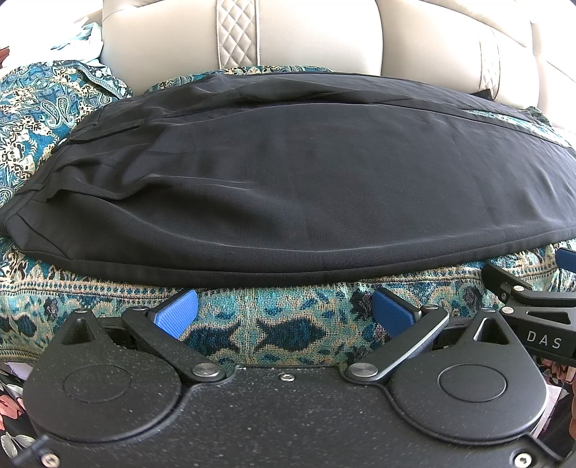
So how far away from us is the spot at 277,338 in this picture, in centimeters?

15.1

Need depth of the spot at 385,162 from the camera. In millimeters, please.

214

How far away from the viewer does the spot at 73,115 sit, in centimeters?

34.6

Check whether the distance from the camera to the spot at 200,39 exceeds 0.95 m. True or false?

false

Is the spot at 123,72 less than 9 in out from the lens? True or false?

false

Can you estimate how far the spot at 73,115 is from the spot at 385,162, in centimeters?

51.8

